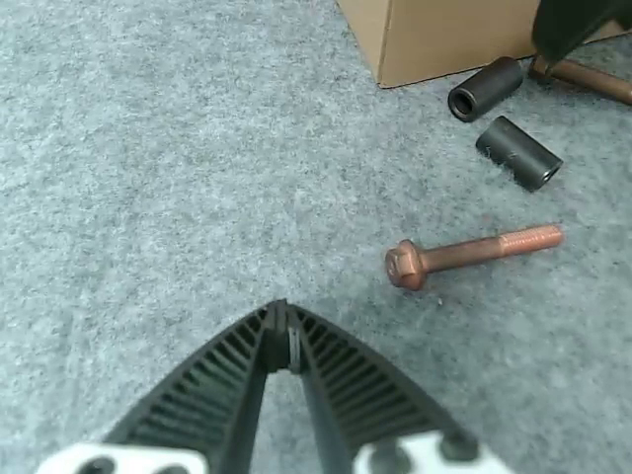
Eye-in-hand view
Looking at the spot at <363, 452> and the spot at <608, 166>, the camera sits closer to the spot at <363, 452>.
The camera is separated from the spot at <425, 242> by 0.19 metres.
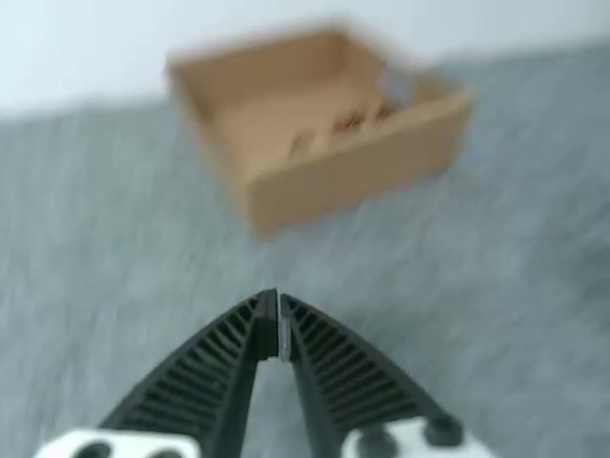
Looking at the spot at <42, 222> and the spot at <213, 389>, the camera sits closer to the spot at <213, 389>.
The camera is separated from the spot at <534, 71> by 0.49 metres.
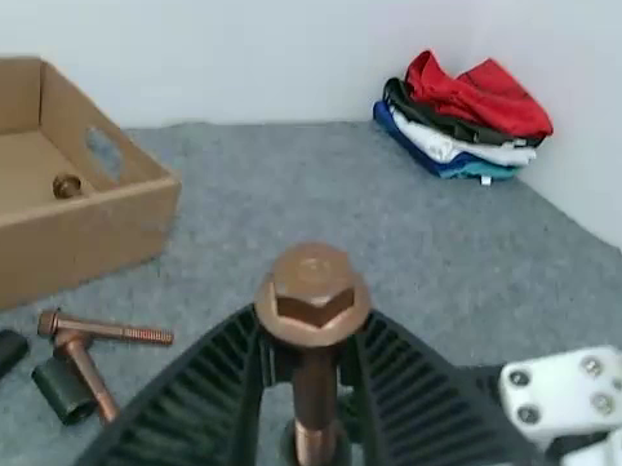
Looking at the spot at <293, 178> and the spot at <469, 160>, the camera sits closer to the spot at <293, 178>.
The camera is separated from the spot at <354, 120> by 0.74 metres.
